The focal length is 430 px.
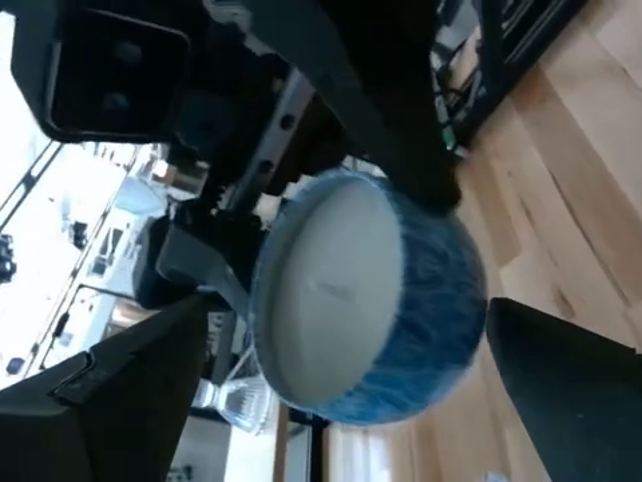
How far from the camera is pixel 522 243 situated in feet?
1.366

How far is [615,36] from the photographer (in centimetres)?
38.4

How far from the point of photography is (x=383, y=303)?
9.6 centimetres

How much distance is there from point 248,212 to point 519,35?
0.455 meters

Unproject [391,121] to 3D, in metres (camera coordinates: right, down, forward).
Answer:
(0.017, -0.030, 0.107)

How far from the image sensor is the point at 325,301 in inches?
4.60

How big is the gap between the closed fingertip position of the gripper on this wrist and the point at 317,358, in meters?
0.016

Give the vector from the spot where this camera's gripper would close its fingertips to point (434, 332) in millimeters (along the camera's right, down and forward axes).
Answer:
(14, 0, -16)

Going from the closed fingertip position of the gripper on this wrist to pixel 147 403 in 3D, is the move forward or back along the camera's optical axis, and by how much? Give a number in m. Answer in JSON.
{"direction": "back", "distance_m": 0.045}

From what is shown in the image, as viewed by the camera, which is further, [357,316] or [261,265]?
[261,265]

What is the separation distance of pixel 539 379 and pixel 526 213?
37.9 cm

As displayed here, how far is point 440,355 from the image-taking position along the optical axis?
0.095m

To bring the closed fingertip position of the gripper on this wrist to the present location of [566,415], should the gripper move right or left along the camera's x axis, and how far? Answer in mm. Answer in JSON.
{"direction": "right", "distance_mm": 33}

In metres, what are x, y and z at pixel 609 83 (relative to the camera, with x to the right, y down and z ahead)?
(0.251, -0.137, 0.374)

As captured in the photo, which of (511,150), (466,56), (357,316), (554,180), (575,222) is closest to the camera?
(357,316)

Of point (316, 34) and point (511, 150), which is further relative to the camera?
point (511, 150)

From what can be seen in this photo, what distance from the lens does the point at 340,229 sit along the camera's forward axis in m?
0.119

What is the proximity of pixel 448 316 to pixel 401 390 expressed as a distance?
20 millimetres

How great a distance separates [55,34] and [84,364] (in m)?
0.113

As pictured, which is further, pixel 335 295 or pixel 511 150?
pixel 511 150

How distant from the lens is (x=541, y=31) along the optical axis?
1.518 feet

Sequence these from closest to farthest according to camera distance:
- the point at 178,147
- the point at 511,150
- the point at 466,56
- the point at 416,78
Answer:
the point at 416,78, the point at 178,147, the point at 511,150, the point at 466,56

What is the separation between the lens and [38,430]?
43 millimetres

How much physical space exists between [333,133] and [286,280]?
0.260ft

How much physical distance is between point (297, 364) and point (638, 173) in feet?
1.081

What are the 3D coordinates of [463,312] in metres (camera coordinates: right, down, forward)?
(0.032, 0.016, 0.097)

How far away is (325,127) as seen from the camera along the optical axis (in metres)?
0.182
